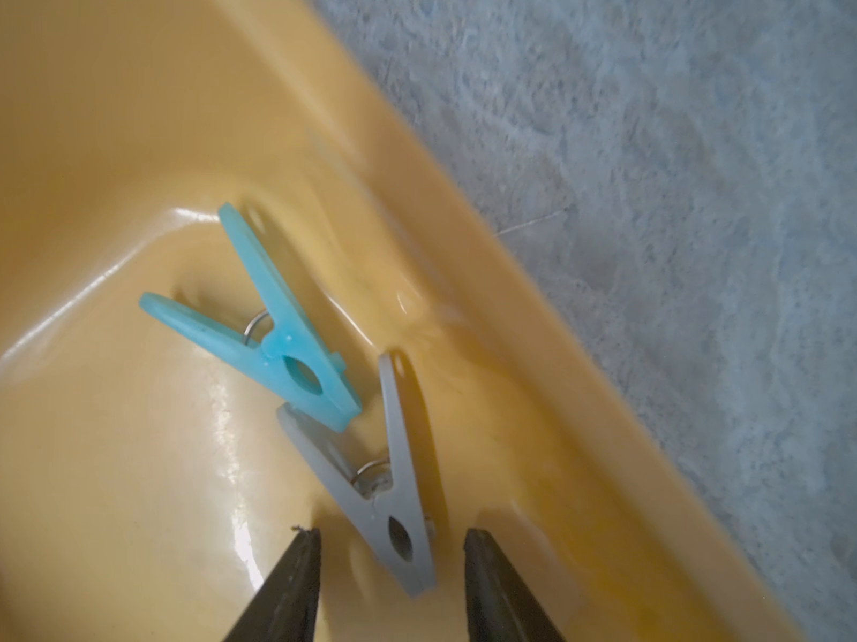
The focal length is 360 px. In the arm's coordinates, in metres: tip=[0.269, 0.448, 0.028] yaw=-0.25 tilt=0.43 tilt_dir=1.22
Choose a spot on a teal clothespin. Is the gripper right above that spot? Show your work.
Teal clothespin: pixel (282, 344)
Spot straight below the gripper: (395, 543)
Error right in the picture: about -0.027 m
Error up in the picture: about 0.050 m
Picture right, in the arm's axes = (cos(yaw), sin(yaw)) = (cos(-0.25), sin(-0.25)) = (0.969, -0.247)
Picture up, in the arm's axes = (-sin(yaw), cos(yaw)) = (0.247, 0.969)
Move = error right * picture right + error up * picture up = -0.027 * (0.969, -0.247) + 0.050 * (0.247, 0.969) = (-0.014, 0.055) m
Goal = tip + move = (0.269, 0.448) + (-0.014, 0.055) = (0.255, 0.503) m
Length of the move = sqrt((-0.014)^2 + 0.055^2) = 0.057 m
Lined up (within 0.02 m)? 0.057 >= 0.02, so no
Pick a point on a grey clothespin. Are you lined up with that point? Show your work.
Grey clothespin: pixel (396, 500)
Spot straight below the gripper: (395, 543)
Error right in the picture: about 0.000 m
Error up in the picture: about 0.012 m
Picture right, in the arm's axes = (cos(yaw), sin(yaw)) = (cos(-0.25), sin(-0.25)) = (0.969, -0.247)
Picture up, in the arm's axes = (-sin(yaw), cos(yaw)) = (0.247, 0.969)
Move = error right * picture right + error up * picture up = 0.000 * (0.969, -0.247) + 0.012 * (0.247, 0.969) = (0.003, 0.012) m
Goal = tip + move = (0.269, 0.448) + (0.003, 0.012) = (0.272, 0.460) m
Length of the move = sqrt(0.003^2 + 0.012^2) = 0.012 m
Lined up (within 0.02 m)? 0.012 < 0.02, so yes
